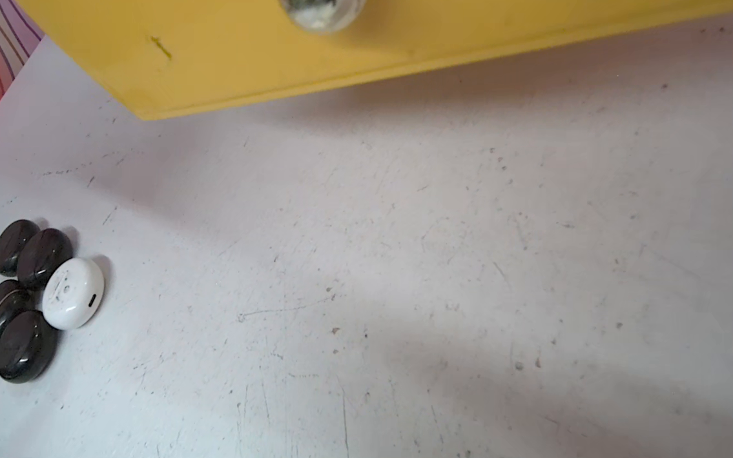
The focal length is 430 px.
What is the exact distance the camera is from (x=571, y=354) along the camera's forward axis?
7.23 inches

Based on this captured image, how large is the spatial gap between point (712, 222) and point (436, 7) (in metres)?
0.139

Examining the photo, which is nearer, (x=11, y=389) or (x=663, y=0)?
(x=663, y=0)

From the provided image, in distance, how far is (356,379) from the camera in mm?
199

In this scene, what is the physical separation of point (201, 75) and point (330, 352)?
0.130 metres

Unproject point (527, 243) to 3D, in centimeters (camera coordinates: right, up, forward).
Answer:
(6.4, -0.6, 20.7)

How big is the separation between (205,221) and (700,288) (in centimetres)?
23.6

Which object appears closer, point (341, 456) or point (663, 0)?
point (663, 0)

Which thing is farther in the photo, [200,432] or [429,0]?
[200,432]

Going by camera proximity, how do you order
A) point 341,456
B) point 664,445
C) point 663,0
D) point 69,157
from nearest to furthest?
point 663,0
point 664,445
point 341,456
point 69,157

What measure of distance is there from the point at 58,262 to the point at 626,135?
35.2cm

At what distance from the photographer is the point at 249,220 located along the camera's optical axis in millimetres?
260

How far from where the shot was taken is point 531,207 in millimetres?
214

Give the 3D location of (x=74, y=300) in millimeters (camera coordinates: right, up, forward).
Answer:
(-195, -45, 252)

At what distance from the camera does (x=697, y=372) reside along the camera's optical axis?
0.173 m

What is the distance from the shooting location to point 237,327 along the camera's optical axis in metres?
0.228

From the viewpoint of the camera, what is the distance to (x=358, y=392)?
196mm

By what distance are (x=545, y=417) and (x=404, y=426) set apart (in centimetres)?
5.0

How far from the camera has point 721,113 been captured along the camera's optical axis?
0.692ft

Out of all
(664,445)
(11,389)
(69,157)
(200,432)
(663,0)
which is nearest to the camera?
(663,0)

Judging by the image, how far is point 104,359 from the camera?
24.5 centimetres

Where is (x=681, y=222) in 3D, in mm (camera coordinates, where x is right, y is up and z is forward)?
(110, 1, 195)

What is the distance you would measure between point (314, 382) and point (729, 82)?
20.3 centimetres
